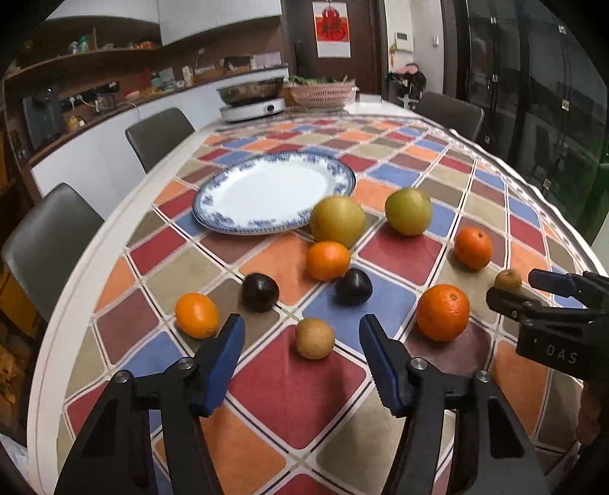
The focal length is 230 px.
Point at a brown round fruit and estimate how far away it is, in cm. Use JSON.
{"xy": [314, 334], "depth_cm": 13.5}
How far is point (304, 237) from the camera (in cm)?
23.1
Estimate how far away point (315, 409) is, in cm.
12.1
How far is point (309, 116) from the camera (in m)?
0.658
